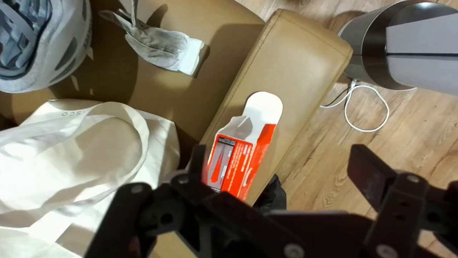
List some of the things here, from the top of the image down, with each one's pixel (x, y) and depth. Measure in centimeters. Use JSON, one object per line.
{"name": "gray cylindrical bin", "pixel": [366, 33], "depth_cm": 67.0}
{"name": "white bicycle helmet", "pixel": [42, 42], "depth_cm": 39.7}
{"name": "gray work glove", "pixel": [175, 51], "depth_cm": 50.4}
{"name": "red cardboard box", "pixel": [238, 149], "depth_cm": 28.9}
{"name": "white tote bag", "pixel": [62, 168], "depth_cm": 34.9}

